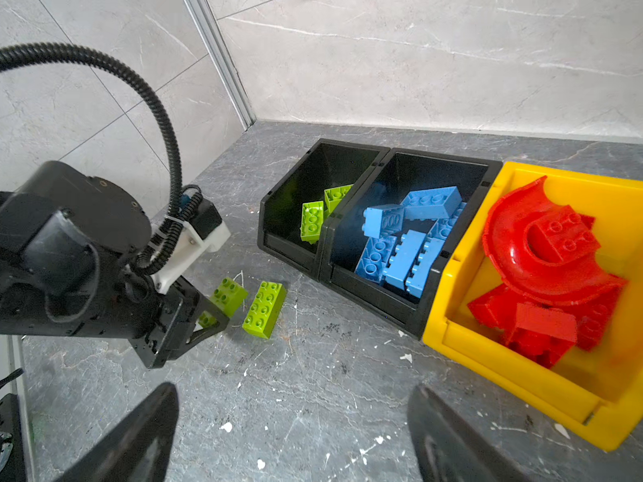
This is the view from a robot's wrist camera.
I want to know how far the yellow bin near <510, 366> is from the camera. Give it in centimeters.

about 21.6 cm

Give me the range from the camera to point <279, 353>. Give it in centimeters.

about 31.2 cm

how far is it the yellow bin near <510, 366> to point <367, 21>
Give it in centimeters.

about 49.8 cm

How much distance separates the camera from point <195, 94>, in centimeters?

about 67.9 cm

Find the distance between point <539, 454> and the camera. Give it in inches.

about 8.5 in

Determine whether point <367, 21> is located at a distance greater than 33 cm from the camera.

yes

